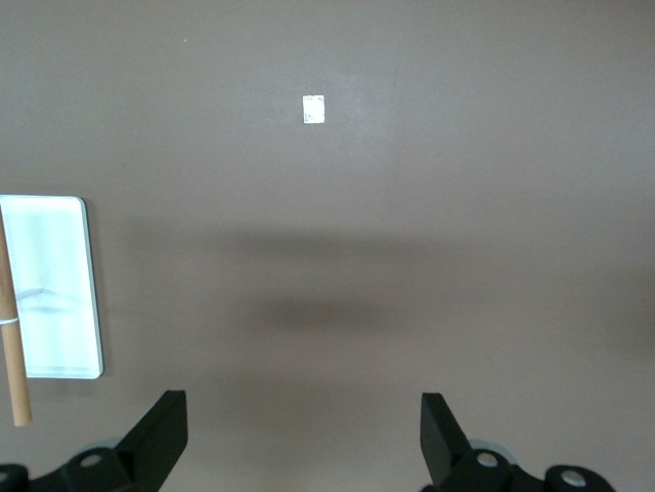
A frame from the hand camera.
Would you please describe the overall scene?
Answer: The photo shows a mostly bare grey-brown surface with soft shadows across it. At the left edge there is a pale, rounded rectangular object with a wooden stick in front of it, and a small white square sits near the top. Dark parts of a gripper reach in from the bottom.
Estimate how far from the lens the small white square marker at (313,109) is.
Answer: approximately 45.5 centimetres
Are the camera and the surface at (428,291) less than 120 centimetres apart?
Answer: yes
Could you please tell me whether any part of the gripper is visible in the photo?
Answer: Yes, two black gripper fingers can be seen at the bottom edge.
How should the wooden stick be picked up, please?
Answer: Please close the gripper gently across the stick's narrow width, taking care not to knock the pale object beside it.
